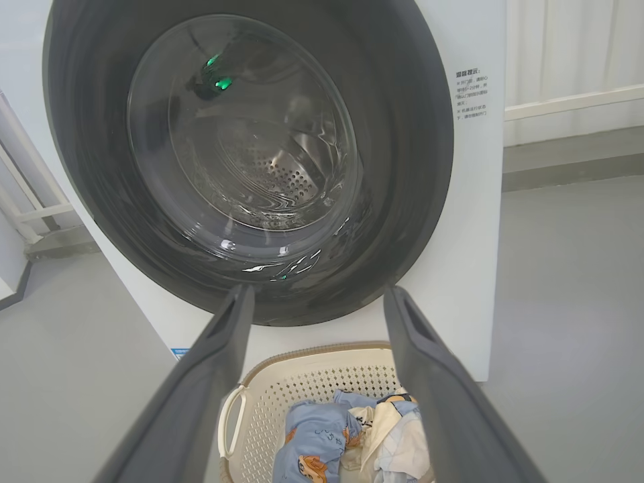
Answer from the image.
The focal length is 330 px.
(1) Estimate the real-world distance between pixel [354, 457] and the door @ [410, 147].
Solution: ~45.3 centimetres.
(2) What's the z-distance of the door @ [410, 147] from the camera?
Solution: ~33.9 centimetres.
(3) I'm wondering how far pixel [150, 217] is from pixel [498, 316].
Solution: ~69.8 centimetres.
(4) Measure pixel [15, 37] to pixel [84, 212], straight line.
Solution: ~23.5 centimetres.
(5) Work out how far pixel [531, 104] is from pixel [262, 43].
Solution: ~121.1 centimetres.
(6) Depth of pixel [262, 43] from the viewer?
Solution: ~35.1 centimetres.
